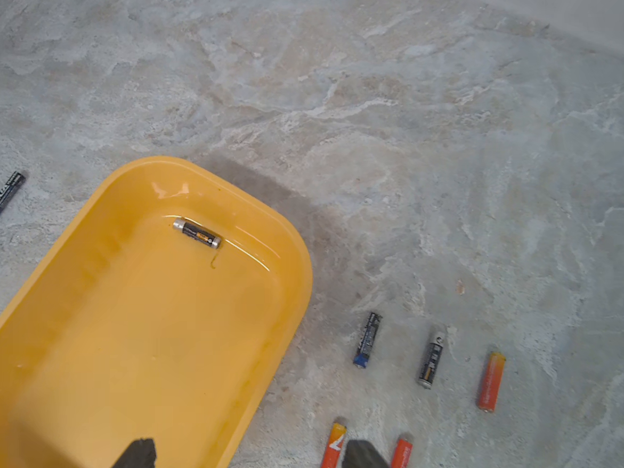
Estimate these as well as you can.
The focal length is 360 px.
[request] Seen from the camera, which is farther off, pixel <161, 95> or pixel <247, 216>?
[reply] pixel <161, 95>
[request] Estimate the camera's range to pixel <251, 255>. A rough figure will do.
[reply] about 31 cm
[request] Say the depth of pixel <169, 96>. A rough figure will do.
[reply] about 35 cm
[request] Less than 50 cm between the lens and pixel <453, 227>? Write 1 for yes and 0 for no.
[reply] 1
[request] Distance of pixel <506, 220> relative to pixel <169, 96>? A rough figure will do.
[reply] about 34 cm
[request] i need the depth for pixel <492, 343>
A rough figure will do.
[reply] about 32 cm
